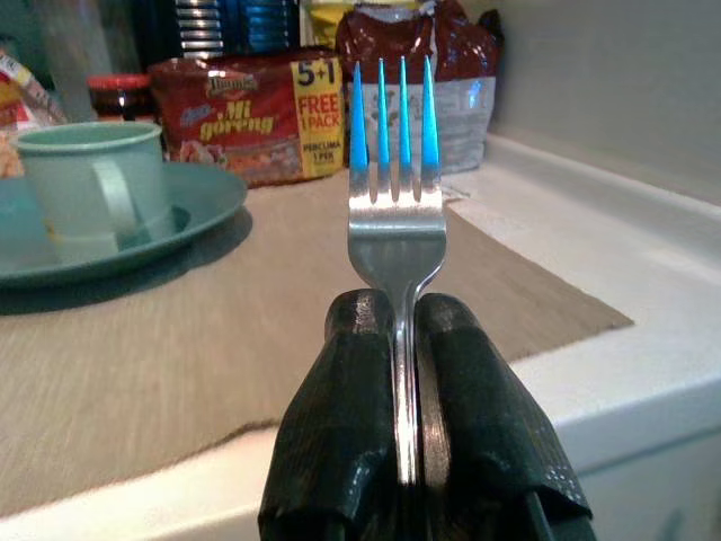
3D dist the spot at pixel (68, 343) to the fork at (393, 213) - 20.5 centimetres
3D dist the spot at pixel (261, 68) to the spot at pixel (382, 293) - 39.1 centimetres
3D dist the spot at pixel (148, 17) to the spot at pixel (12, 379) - 45.3 centimetres
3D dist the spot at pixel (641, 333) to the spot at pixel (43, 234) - 38.8 centimetres
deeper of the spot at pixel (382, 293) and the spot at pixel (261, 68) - the spot at pixel (261, 68)
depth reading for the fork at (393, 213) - 12.7 centimetres
